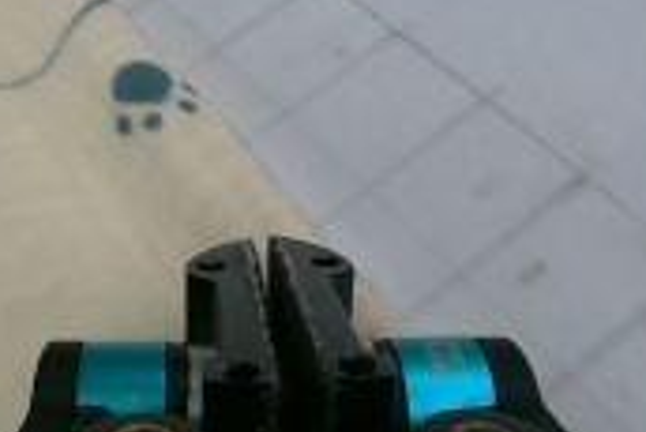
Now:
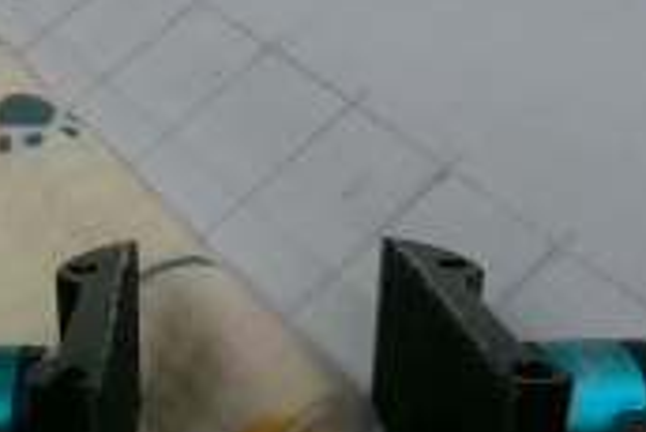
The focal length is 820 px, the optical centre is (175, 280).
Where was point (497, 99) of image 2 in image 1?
[639, 109]
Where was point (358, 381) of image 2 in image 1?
hidden
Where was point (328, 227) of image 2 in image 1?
[456, 226]
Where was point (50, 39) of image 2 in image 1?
[163, 2]
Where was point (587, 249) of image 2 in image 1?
out of view
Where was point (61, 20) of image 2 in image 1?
out of view
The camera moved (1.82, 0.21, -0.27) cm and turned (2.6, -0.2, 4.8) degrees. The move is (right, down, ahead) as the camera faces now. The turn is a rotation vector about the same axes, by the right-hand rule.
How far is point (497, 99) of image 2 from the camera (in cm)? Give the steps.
Same point in image 1: (639, 109)
Lens distortion: small
Without the rotation = (639, 109) rotated by (-2.6, 0.2, -4.8) degrees = (624, 109)
Shift in x = 624 - 497 = 127 px
Pixels from centre = 624 - 175 = 449 px
Depth = (focal length * move right - pixels from centre * move ahead) / shift = (820 * 1.82 - 449 * (-0.27)) / 127 = (1492.4 - (-121.23)) / 127 = 1613.63 / 127 = 12.7 cm
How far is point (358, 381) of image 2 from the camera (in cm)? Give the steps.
Same point in image 1: hidden, so can't triangulate
Estimated depth ~ 11.1 cm
